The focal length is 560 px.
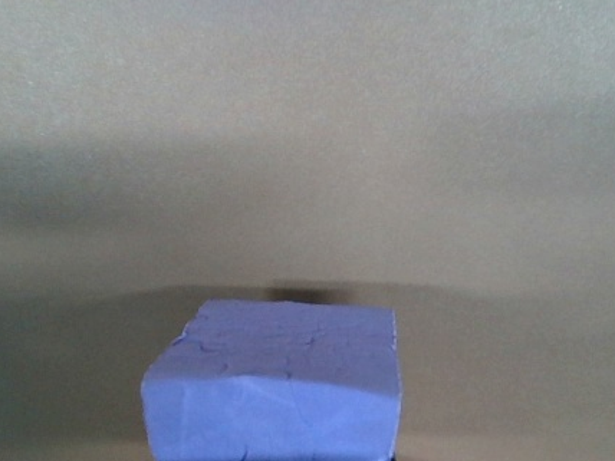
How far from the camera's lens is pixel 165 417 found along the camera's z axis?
123 millimetres

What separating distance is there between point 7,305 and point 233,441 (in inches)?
5.69

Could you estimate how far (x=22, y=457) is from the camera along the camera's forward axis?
23.8 cm

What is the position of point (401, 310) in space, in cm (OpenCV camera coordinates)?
(3.6, 3.1, 21.1)

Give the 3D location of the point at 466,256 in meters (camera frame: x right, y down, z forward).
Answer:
(0.059, 0.010, 0.205)

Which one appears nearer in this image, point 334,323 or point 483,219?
point 334,323

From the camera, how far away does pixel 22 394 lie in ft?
0.758

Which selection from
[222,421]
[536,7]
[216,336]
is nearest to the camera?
[222,421]

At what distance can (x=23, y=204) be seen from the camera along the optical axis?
0.695ft

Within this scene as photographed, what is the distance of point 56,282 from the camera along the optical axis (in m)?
0.218

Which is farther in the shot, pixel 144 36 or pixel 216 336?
pixel 144 36

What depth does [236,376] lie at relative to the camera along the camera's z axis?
0.396 feet

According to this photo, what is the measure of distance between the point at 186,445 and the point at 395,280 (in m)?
0.109

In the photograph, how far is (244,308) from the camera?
16.9cm

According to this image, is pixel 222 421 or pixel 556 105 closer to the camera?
pixel 222 421

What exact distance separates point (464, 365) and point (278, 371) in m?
0.115

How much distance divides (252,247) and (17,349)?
0.355ft

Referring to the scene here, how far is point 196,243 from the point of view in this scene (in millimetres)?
211

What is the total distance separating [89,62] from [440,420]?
0.189 meters

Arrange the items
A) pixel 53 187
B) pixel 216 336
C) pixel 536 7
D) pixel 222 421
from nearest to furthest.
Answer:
pixel 222 421 < pixel 216 336 < pixel 536 7 < pixel 53 187

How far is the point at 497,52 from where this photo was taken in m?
0.189

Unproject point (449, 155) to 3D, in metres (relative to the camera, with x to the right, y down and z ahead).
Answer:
(0.050, -0.026, 0.197)

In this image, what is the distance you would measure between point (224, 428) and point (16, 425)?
160 mm
